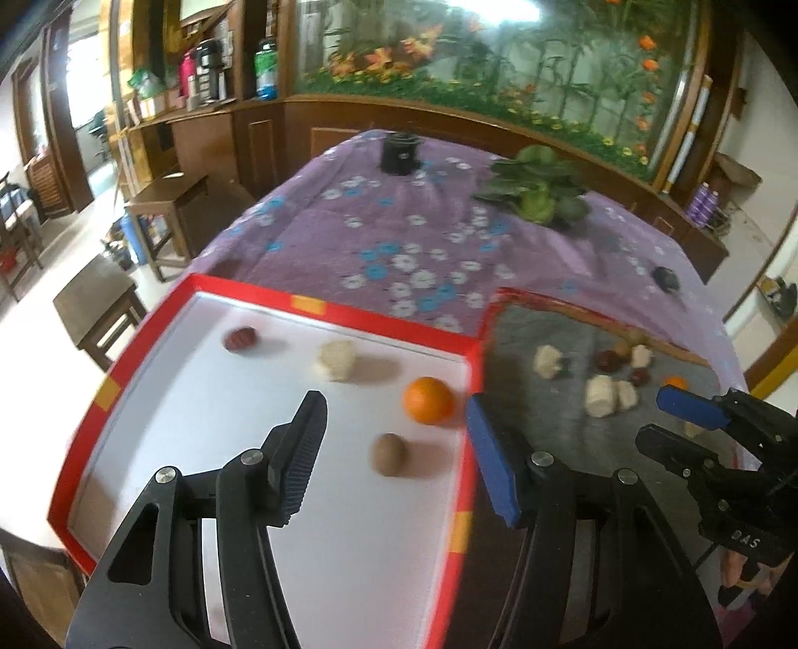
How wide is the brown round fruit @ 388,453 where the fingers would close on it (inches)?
about 0.9 inches
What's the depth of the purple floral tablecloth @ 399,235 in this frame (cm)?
about 34.7 centimetres
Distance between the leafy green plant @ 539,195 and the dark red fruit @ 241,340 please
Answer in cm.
about 41.1 centimetres
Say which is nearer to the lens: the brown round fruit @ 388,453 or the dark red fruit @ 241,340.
the brown round fruit
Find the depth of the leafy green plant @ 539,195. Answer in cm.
about 37.5 centimetres
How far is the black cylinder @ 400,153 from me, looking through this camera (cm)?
about 43.1 centimetres
